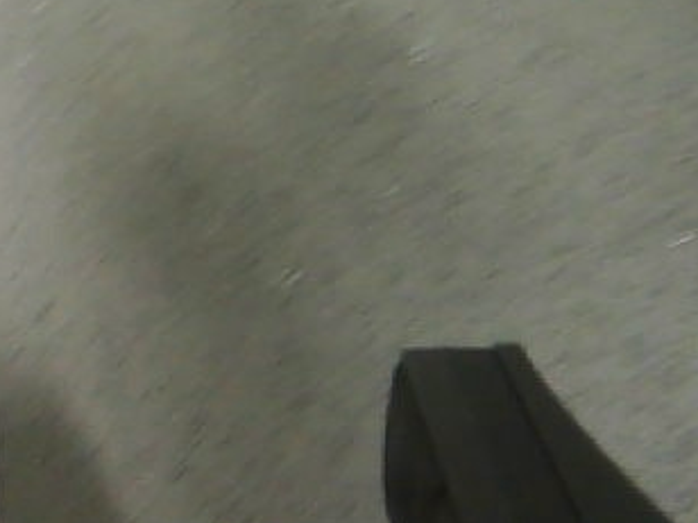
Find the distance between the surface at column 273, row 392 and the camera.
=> Around 41.9 cm.
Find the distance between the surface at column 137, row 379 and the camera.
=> Around 43.4 cm.
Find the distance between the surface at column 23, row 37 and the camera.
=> Around 48.5 cm.
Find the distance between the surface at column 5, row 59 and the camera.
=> Around 48.5 cm.
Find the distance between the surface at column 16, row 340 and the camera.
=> Around 45.2 cm.
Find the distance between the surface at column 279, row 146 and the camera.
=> Around 44.0 cm.
